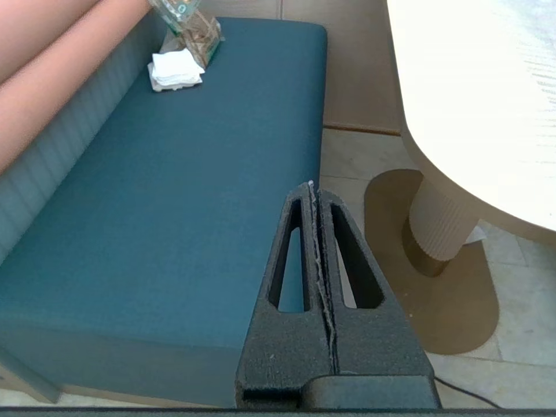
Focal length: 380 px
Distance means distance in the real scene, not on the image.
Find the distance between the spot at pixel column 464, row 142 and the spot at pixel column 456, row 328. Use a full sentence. distance from the spot at pixel column 464, row 142 to the spot at pixel column 456, row 328 is roughly 31.0 inches
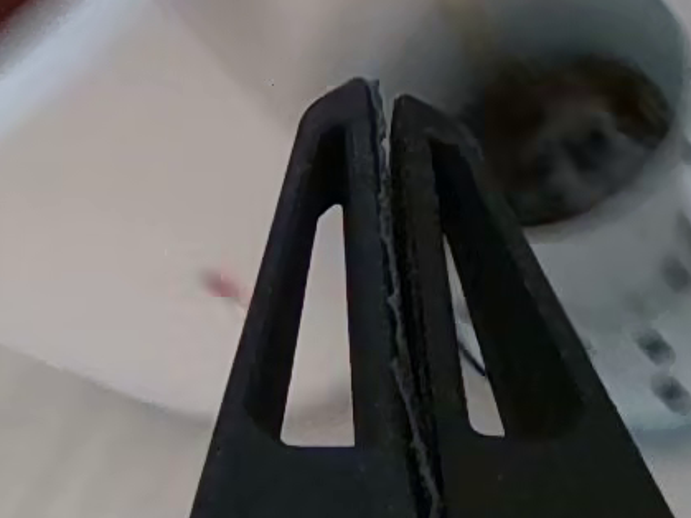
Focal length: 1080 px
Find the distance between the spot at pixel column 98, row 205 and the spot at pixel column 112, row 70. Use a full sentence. distance from the spot at pixel column 98, row 205 to the spot at pixel column 112, row 70 is roughly 1.8 inches
